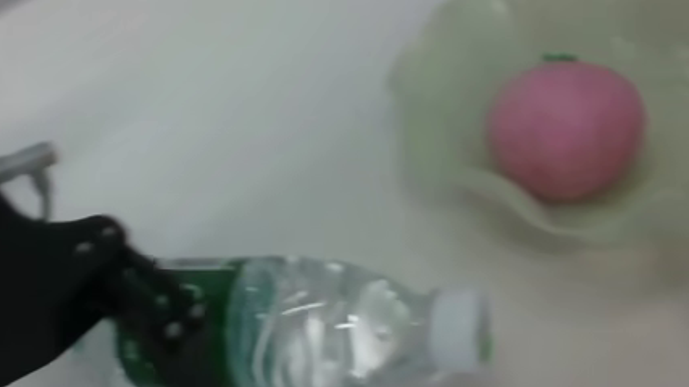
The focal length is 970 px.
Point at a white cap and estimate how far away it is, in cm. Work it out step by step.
Position in the image: (459, 339)
Edges: (459, 291), (459, 371)
Span in the image = 371 - 291 = 80 px
Real span: about 3.1 cm
Distance = focal length * real span / span in the image = 970 * 3.1 / 80 = 37.6 cm
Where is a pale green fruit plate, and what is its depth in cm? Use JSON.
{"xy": [660, 0], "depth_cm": 49.2}
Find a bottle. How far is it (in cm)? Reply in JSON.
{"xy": [309, 328], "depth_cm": 38.4}
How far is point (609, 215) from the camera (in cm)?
43.4
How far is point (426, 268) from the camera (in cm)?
45.1
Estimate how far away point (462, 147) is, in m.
0.458
